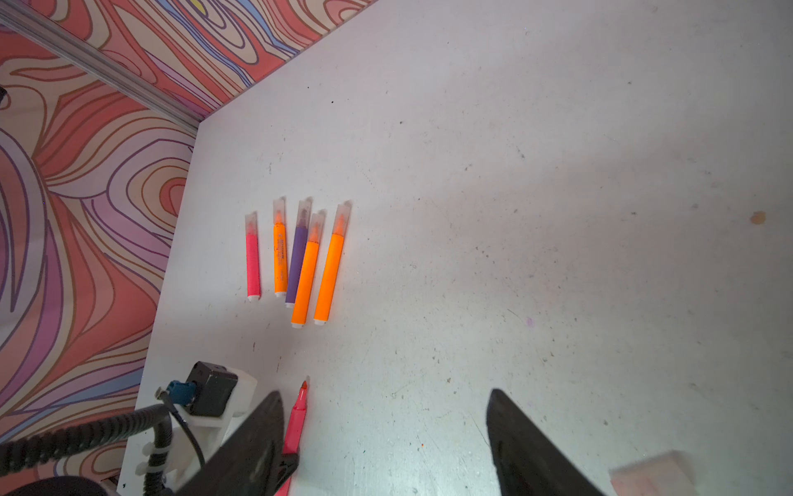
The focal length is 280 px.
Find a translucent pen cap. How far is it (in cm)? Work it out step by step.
Position in the image: (343, 212)
Endpoints: (338, 234), (345, 203)
Apparent size = sqrt((345 - 338)^2 + (234 - 203)^2) = 32 px
True size: about 3.7 cm
Depth = focal length * true size / apparent size = 280 * 3.7 / 32 = 32.4 cm
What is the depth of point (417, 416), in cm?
24.1
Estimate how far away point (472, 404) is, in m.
0.221
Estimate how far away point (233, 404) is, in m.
0.227
